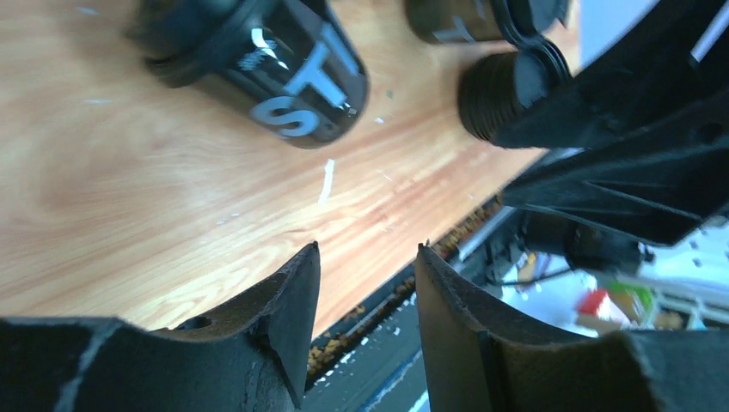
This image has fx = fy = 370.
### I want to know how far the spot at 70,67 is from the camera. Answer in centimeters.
Approximately 16.7 cm.

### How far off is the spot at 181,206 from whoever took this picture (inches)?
Approximately 8.2 in.

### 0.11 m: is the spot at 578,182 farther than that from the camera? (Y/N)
Y.

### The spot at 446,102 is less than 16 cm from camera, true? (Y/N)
N.

